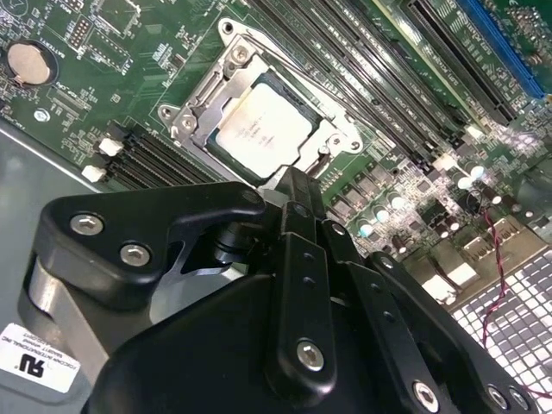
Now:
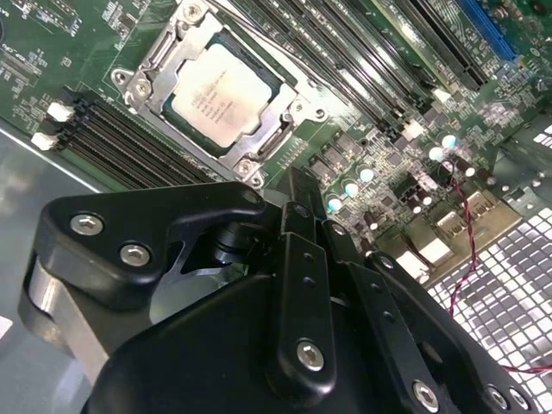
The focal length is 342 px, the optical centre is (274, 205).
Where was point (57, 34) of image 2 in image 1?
[108, 72]
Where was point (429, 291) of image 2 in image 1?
[456, 311]
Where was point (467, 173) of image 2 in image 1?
[494, 201]
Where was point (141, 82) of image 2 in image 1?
[187, 117]
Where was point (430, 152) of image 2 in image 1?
[459, 181]
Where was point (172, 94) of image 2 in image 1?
[217, 129]
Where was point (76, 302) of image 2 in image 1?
on the gripper
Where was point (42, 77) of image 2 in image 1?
[91, 112]
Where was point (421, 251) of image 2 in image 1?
[448, 274]
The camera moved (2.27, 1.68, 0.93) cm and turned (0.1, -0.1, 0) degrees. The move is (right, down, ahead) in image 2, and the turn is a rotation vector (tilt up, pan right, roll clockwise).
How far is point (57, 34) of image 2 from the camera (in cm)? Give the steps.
In image 1: (108, 72)
Lens distortion: small
With the camera's turn undone = (108, 72) rotated by (-0.1, 0.1, 0) degrees = (109, 73)
Shift in x = 109 − 57 = 52 px
Pixels from centre = 109 − 274 = -165 px
Depth = (focal length × move right − pixels from centre × move ahead) / shift = (342 × 2.27 − (-165) × 0.93) / 52 = (776.34 − (-153.45)) / 52 = 929.79 / 52 = 17.9 cm
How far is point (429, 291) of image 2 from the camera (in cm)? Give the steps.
In image 1: (456, 311)
Lens distortion: small
With the camera's turn undone = (456, 311) rotated by (-0.1, 0.1, 0) degrees = (457, 312)
Shift in x = 457 − 429 = 28 px
Pixels from centre = 457 − 274 = 183 px
Depth = (focal length × move right − pixels from centre × move ahead) / shift = (342 × 2.27 − 183 × 0.93) / 28 = (776.34 − 170.19) / 28 = 606.15 / 28 = 21.6 cm
